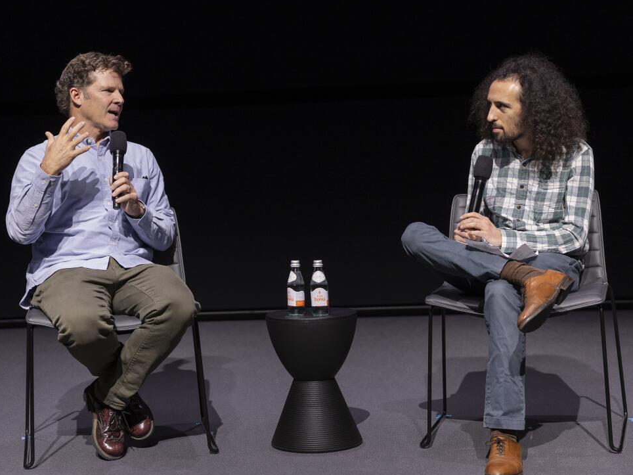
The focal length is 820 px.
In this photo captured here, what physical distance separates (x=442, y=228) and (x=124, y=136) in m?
2.76

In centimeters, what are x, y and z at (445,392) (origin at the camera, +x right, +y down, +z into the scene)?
(44, 53, 281)

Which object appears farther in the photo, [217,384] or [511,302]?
[217,384]

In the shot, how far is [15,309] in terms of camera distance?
5.07 metres

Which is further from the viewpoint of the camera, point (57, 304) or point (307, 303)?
point (307, 303)

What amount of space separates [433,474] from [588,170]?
3.52ft

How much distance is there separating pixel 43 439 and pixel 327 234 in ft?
8.58

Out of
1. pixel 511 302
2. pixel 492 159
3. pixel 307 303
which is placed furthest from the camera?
pixel 307 303

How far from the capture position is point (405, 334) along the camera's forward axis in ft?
14.7

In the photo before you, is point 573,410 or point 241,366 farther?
point 241,366

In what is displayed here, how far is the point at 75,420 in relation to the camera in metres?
2.94

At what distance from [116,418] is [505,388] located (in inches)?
46.2

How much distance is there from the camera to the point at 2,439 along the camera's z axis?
2.72 m

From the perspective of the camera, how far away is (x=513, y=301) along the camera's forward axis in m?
2.35

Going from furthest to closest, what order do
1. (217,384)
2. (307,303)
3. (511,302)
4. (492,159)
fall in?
(307,303), (217,384), (492,159), (511,302)

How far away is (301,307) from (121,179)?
0.68m

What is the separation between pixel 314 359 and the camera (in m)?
2.47

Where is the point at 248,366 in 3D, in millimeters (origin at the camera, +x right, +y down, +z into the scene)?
(-315, 596, 3780)

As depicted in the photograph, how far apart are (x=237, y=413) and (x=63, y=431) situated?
0.61 m

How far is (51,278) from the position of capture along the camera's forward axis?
255cm

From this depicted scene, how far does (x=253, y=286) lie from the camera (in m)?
5.07

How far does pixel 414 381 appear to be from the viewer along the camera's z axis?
3412 mm

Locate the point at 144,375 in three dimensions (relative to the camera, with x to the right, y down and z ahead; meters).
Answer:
(-0.52, 0.42, 2.48)
